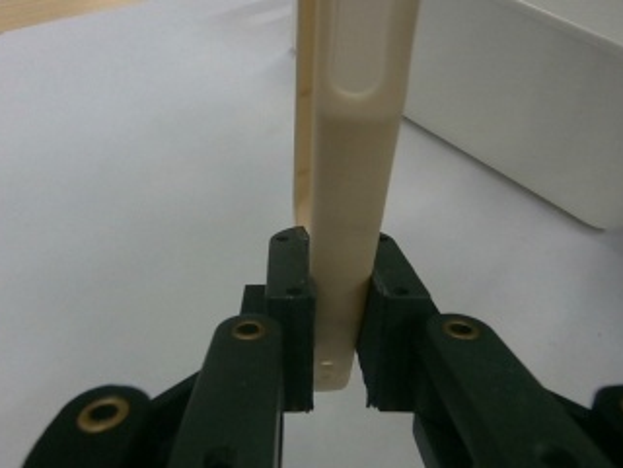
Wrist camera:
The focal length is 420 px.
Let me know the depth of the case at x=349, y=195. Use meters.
0.070
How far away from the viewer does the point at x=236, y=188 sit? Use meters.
0.238
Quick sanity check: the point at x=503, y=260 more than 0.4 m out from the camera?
No.
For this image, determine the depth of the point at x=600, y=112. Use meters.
0.221
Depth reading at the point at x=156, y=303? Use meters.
0.185
